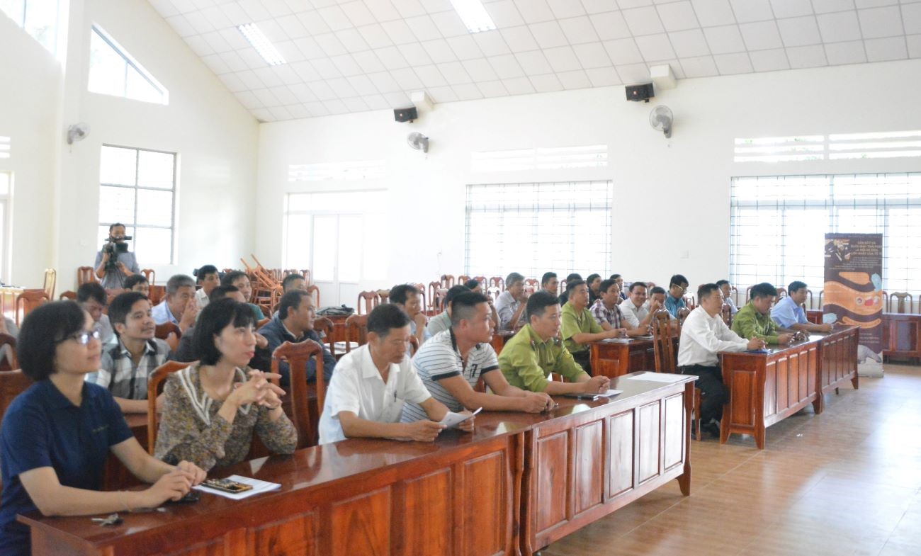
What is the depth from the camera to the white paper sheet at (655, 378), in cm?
404.3
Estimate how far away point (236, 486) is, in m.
1.854
